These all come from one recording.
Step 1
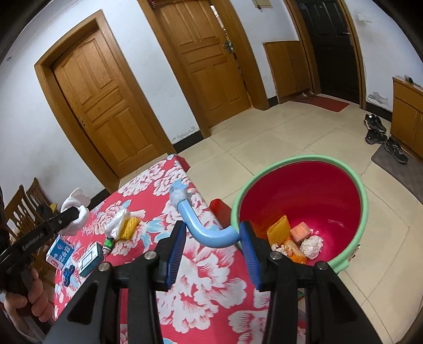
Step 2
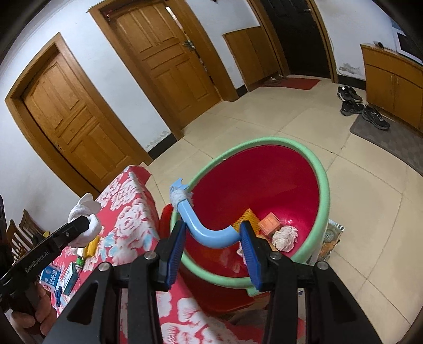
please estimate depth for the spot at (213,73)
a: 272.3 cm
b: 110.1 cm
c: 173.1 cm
c
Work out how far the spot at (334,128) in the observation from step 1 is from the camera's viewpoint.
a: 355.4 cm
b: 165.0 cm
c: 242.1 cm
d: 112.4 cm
d
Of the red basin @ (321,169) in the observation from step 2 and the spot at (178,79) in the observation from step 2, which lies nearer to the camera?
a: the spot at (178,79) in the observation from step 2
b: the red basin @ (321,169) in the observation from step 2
b
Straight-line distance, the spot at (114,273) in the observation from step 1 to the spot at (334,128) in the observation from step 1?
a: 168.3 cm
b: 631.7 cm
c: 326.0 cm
a
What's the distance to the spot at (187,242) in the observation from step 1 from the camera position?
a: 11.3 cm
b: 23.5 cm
b
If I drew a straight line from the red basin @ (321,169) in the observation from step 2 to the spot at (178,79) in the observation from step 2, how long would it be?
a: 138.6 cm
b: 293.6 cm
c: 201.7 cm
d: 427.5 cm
c
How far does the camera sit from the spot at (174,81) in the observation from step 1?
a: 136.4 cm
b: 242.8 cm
a
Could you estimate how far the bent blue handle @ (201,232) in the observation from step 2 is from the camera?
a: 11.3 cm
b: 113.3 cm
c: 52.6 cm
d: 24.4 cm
a
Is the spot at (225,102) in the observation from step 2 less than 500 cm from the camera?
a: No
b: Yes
b
